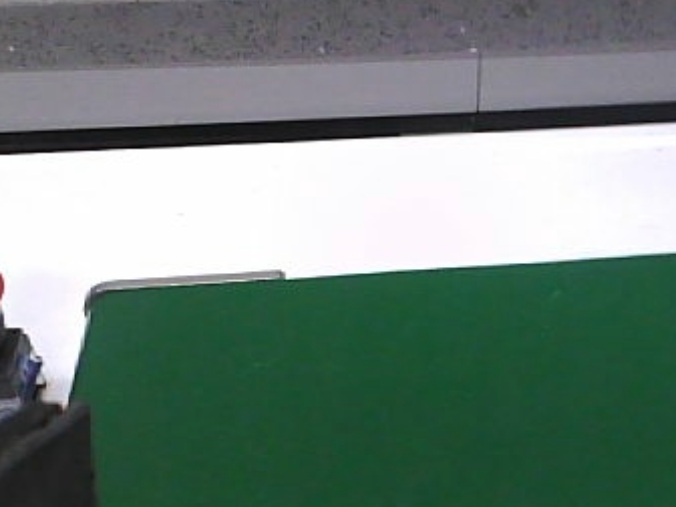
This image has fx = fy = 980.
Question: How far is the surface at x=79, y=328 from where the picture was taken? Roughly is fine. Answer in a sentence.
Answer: The range from the camera to the surface at x=79, y=328 is 48 cm.

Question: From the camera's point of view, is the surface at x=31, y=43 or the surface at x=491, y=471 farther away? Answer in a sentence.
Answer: Comparing the surface at x=31, y=43 and the surface at x=491, y=471, the more distant object is the surface at x=31, y=43.

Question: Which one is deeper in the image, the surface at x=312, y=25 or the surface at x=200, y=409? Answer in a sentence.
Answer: As for the surface at x=200, y=409 and the surface at x=312, y=25, the farther away is the surface at x=312, y=25.

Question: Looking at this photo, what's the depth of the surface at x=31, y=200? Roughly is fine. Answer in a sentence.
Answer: From where the picture was taken, the surface at x=31, y=200 is about 56 cm away.

